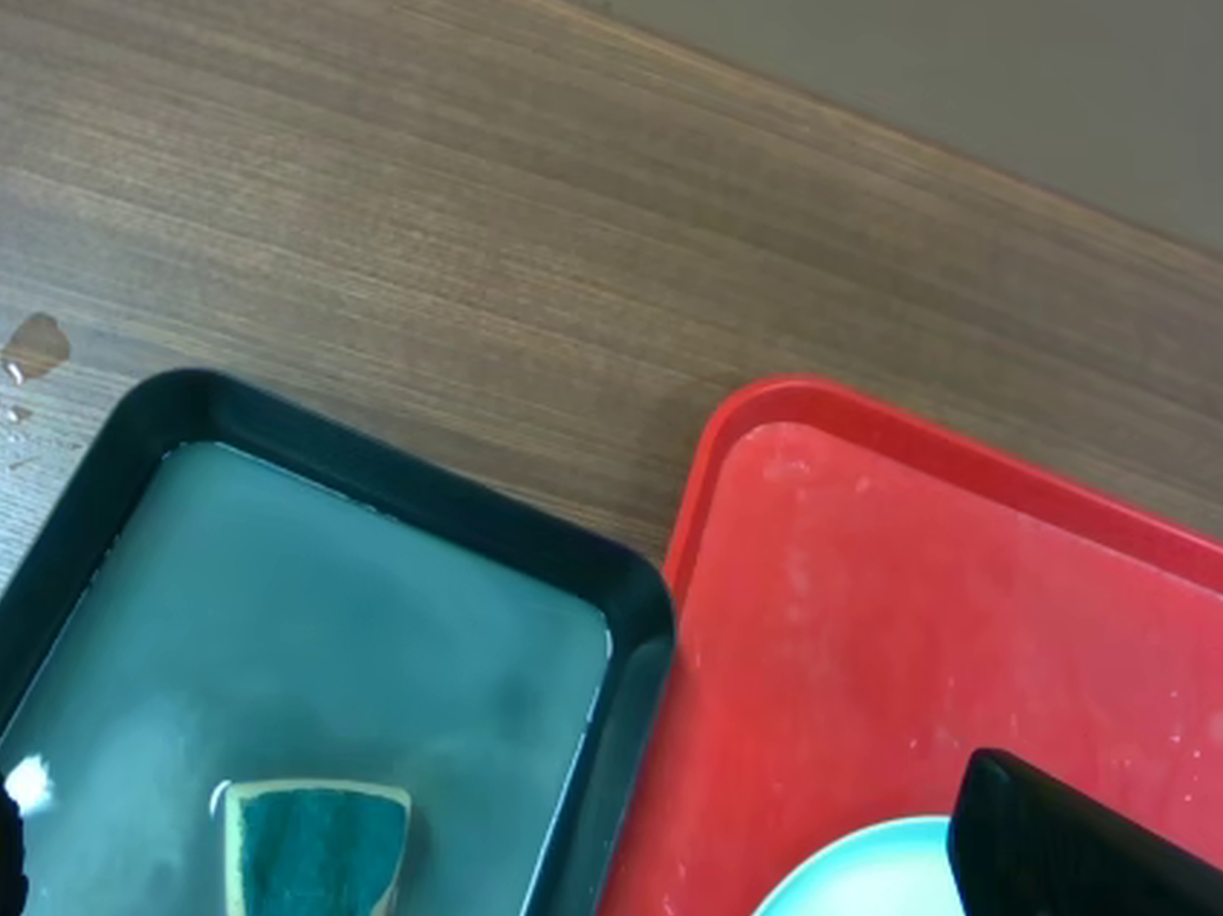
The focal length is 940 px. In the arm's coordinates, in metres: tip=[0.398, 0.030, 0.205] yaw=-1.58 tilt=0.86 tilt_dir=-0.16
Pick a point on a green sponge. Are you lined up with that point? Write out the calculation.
Green sponge: pixel (316, 830)
Spot straight below the gripper: (366, 840)
Gap right in the image ≈ -0.014 m
Gap up in the image ≈ 0.003 m
Image right, in the arm's axes = (cos(yaw), sin(yaw)) = (cos(-1.58), sin(-1.58)) = (-0.009, -1.000)
Image up, in the arm's axes = (-sin(yaw), cos(yaw)) = (1.000, -0.009)
Move = gap right · image right + gap up · image up = -0.014 · (-0.009, -1.000) + 0.003 · (1.000, -0.009) = (0.003, 0.014) m
Target = tip + move = (0.398, 0.030) + (0.003, 0.014) = (0.401, 0.044) m
Length of the move = √(0.003² + 0.014²) = 0.014 m
Lined up (within 0.02 m)? 0.014 < 0.02, so yes
